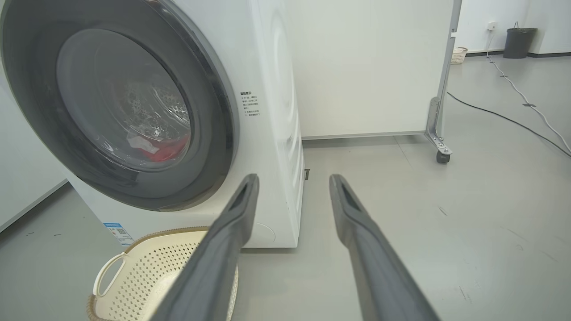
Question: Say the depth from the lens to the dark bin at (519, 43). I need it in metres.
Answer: Approximately 2.11 metres.

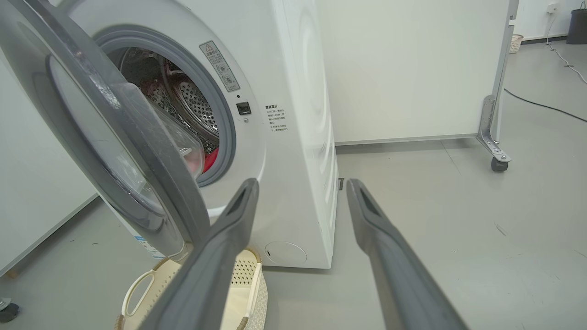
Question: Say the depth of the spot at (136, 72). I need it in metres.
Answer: Approximately 0.54 metres.

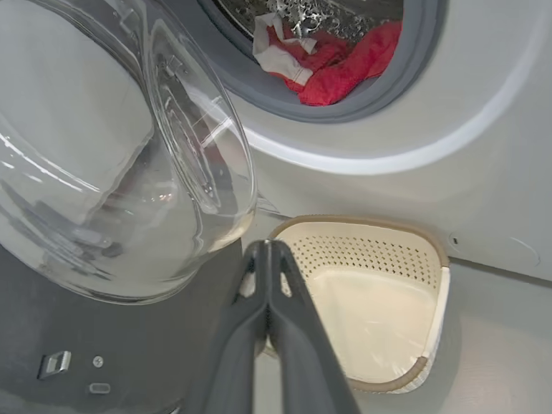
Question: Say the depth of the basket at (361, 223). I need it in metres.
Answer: Approximately 0.53 metres.

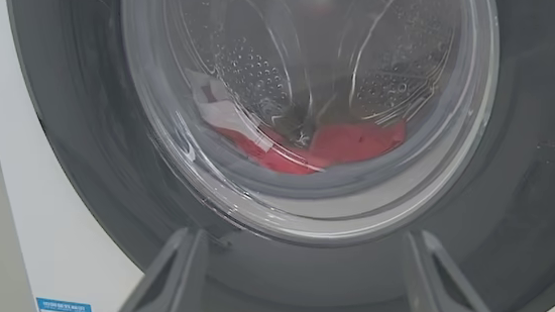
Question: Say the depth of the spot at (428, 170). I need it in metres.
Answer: Approximately 0.45 metres.

